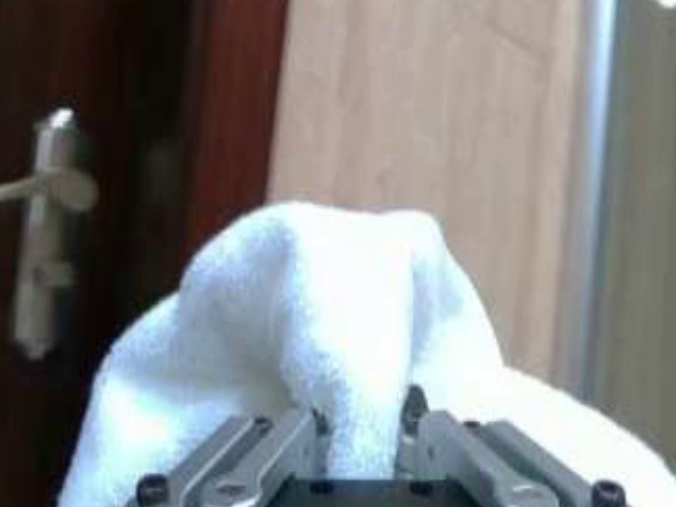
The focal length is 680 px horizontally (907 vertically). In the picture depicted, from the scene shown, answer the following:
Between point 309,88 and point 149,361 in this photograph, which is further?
point 309,88

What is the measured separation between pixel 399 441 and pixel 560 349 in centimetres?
72.4

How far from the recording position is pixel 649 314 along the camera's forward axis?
0.830 meters

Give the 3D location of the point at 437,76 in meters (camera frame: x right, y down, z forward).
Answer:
(0.097, -0.134, 0.679)

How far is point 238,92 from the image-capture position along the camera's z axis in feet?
1.657

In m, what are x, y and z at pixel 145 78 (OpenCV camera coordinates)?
(-0.160, -0.108, 0.548)

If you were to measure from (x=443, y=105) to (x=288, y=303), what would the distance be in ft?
1.717

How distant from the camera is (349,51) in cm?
60.0

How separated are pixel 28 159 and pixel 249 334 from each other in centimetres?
38.8

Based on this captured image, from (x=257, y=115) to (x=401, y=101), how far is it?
0.182 metres

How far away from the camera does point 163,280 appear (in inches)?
19.84

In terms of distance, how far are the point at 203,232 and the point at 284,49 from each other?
0.127 meters

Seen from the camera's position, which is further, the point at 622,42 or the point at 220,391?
the point at 622,42

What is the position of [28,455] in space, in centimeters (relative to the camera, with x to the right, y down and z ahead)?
(-24.4, 11.8, 53.4)

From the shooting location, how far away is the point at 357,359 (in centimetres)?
18.0

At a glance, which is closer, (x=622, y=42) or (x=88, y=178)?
(x=88, y=178)

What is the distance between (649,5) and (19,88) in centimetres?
74.8

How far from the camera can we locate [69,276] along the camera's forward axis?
1.741ft

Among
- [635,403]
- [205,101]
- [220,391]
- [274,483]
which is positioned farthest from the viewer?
[635,403]

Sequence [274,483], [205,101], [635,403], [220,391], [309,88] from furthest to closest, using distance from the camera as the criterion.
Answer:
[635,403], [309,88], [205,101], [220,391], [274,483]

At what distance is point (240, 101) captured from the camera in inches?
19.93

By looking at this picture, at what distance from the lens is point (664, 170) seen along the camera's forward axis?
834 mm

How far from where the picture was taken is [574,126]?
0.860 metres
